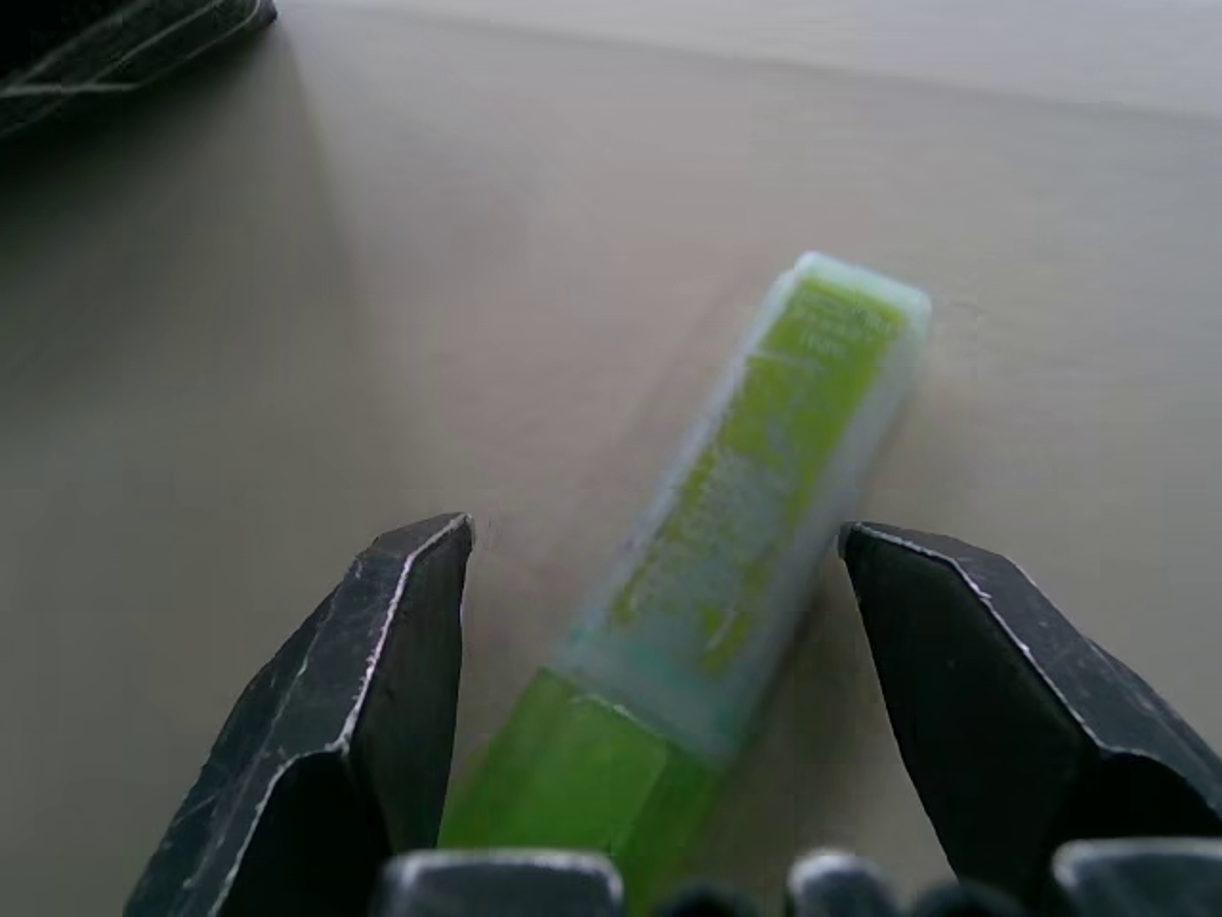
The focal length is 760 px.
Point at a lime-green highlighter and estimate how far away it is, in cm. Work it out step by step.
Position in the image: (736, 535)
Opposite edges: (636, 539), (791, 636)
Size in the image = sqrt((791 - 636)**2 + (636 - 539)**2) = 183 px
Physical size ~ 2.4 cm
Distance from the camera = focal length * physical size / size in the image = 760 * 2.4 / 183 = 10.0 cm
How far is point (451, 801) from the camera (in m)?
0.092
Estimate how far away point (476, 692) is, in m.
0.104
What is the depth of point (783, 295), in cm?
11.8
